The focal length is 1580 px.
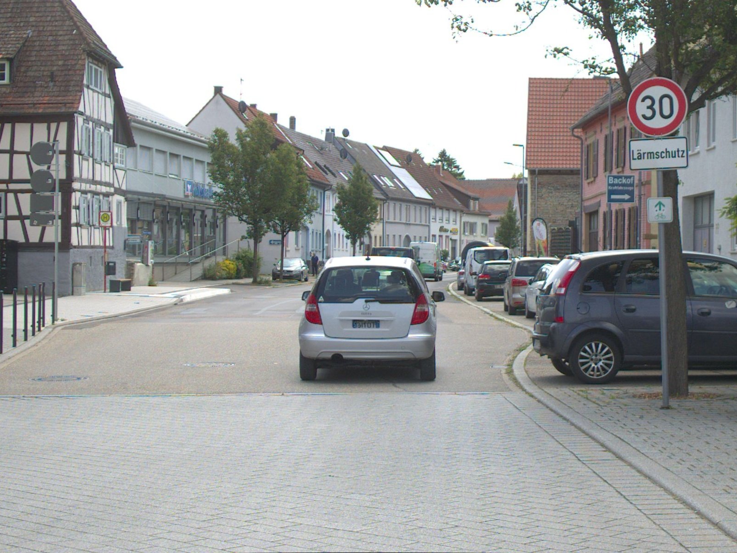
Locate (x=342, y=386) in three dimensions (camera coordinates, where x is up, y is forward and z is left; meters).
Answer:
(-1.34, 19.36, 0.32)

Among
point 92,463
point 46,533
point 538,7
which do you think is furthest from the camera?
point 538,7

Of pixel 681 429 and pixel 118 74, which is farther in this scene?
pixel 118 74

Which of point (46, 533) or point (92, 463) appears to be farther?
point (92, 463)

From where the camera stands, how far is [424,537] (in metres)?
8.79

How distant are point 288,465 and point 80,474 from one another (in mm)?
1583

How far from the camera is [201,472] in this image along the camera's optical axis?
11616 millimetres

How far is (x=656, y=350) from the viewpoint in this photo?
62.7ft

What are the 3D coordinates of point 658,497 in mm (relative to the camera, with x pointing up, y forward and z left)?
(-1417, 10190, -1873)

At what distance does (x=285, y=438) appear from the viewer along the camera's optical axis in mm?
13876

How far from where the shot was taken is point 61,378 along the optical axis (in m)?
20.8

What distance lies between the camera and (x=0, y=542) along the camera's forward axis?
856cm

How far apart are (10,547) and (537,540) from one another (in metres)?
2.87

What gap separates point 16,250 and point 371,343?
3862cm

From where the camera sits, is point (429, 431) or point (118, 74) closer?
point (429, 431)

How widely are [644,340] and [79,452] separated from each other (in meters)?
8.50

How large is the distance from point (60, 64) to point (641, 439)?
155 feet

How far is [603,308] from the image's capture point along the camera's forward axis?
62.8 feet

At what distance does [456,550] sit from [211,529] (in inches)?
58.3

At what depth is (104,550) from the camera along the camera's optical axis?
330 inches

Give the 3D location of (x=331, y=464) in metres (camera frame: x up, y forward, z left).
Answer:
(-1.43, 12.03, 0.28)

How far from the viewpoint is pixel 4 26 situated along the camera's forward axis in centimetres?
5903

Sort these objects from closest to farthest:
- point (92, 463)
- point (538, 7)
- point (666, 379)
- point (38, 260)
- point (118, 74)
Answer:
point (92, 463)
point (538, 7)
point (666, 379)
point (38, 260)
point (118, 74)
